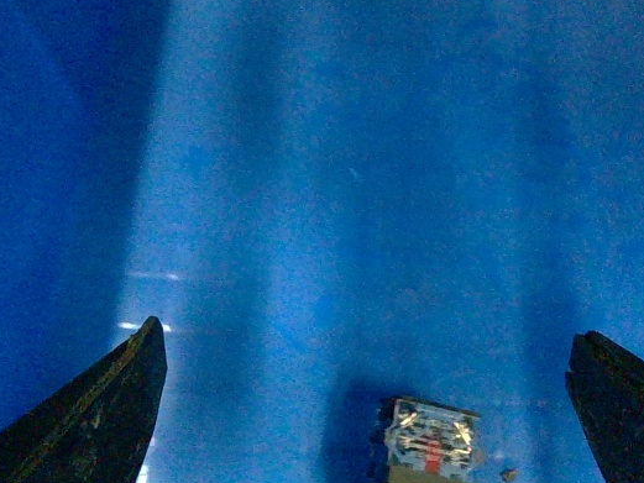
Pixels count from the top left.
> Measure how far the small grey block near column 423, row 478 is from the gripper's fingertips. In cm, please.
9.4cm, roughly.
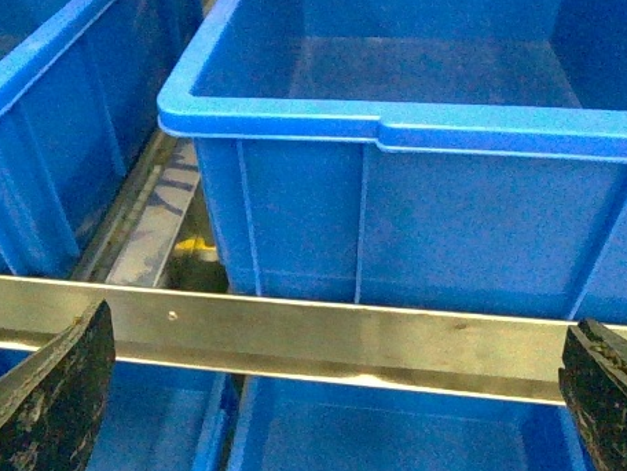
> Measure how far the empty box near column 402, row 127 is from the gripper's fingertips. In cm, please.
16.8cm, roughly.
